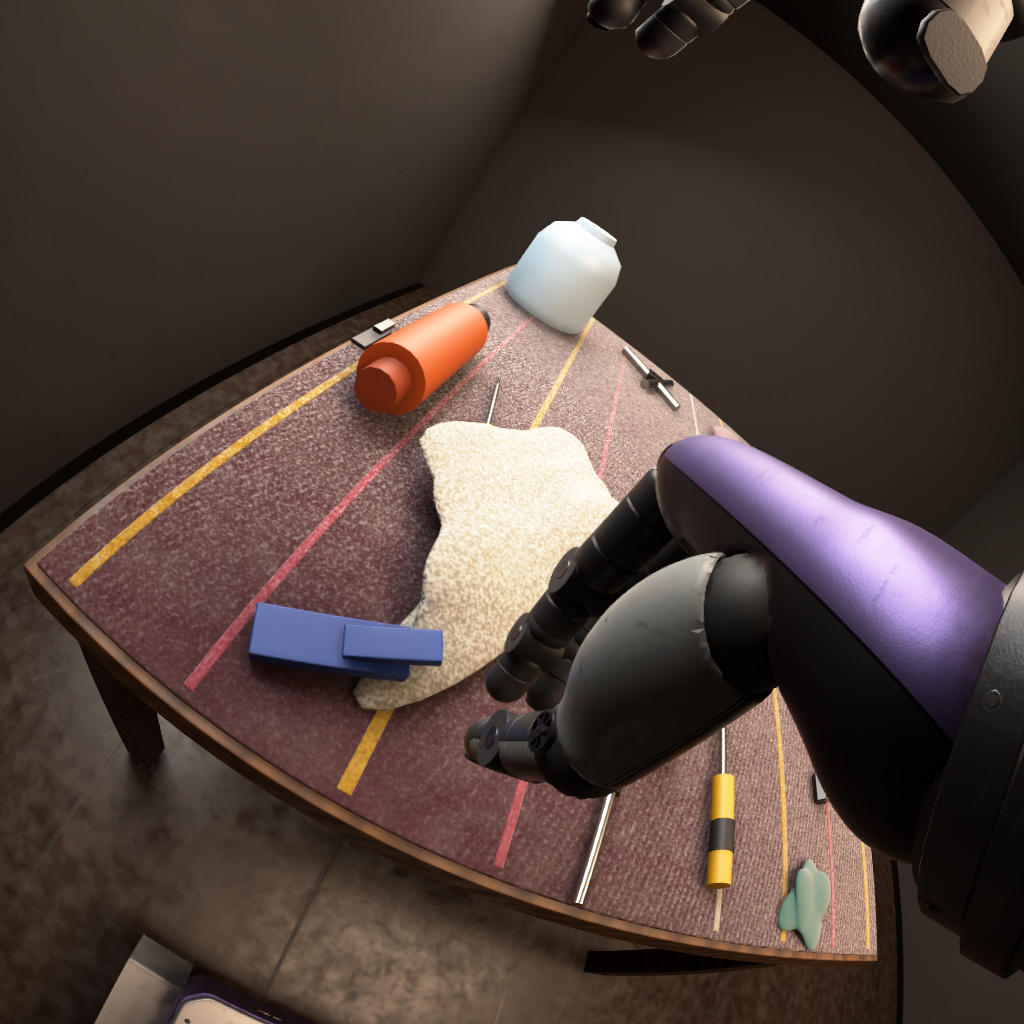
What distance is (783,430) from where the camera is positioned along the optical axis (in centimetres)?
280.0

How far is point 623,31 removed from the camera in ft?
5.780

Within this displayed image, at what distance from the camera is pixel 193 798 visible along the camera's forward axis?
737 millimetres

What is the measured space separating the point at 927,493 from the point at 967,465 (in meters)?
0.378

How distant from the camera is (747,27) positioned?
5.111 feet

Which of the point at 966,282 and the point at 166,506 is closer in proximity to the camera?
the point at 166,506

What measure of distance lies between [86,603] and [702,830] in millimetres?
642

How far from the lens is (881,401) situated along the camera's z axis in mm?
2490

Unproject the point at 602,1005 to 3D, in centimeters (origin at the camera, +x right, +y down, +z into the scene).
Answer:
(22.1, 120.7, 79.9)

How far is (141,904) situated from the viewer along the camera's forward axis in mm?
536

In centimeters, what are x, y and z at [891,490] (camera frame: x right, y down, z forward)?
(258.3, -14.6, 276.1)

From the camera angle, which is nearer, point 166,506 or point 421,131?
point 166,506

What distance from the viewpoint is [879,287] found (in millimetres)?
2144

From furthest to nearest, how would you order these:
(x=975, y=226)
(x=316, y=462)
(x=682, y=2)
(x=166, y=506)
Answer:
(x=975, y=226) → (x=316, y=462) → (x=166, y=506) → (x=682, y=2)

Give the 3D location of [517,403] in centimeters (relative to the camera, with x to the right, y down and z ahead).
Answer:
(1.0, -18.8, 86.3)

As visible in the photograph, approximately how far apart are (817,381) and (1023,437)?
1800mm

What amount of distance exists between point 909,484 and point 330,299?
364.5 cm

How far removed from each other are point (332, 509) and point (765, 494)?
44.6 centimetres

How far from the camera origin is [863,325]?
2296 mm

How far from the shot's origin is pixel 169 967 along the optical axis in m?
0.417

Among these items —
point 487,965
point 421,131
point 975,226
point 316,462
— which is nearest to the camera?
point 316,462

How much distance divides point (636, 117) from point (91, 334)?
2.639m

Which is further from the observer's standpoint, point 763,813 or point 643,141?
point 643,141
